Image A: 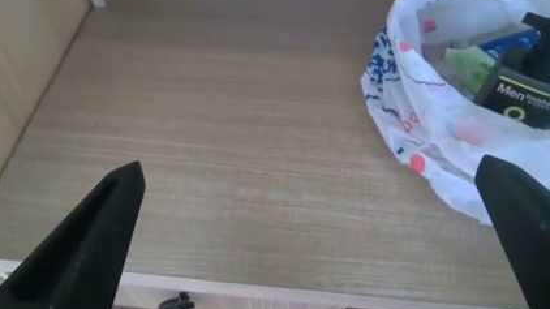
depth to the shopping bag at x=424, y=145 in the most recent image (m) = 0.37
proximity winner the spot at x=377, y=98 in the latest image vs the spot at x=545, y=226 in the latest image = spot at x=545, y=226 in the latest image
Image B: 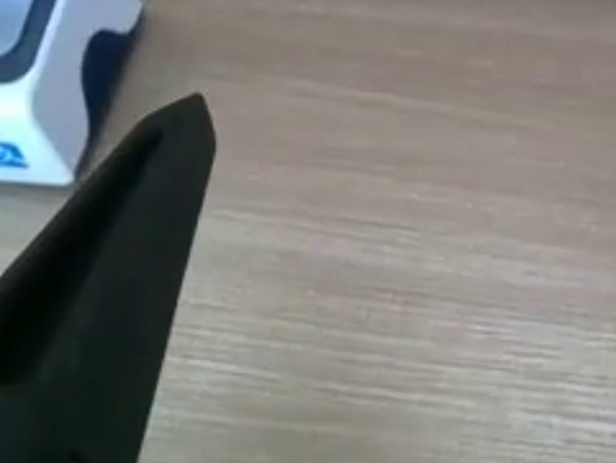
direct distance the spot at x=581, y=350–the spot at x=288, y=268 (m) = 0.13
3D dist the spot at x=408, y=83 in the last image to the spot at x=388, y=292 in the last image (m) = 0.11
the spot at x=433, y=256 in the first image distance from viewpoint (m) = 0.35
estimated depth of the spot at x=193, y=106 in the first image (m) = 0.43
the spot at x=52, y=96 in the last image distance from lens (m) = 0.38
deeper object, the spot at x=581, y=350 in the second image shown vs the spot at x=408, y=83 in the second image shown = spot at x=408, y=83 in the second image shown
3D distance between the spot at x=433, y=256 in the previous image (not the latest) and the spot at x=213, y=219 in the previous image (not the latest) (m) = 0.18
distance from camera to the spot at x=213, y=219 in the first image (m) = 0.36
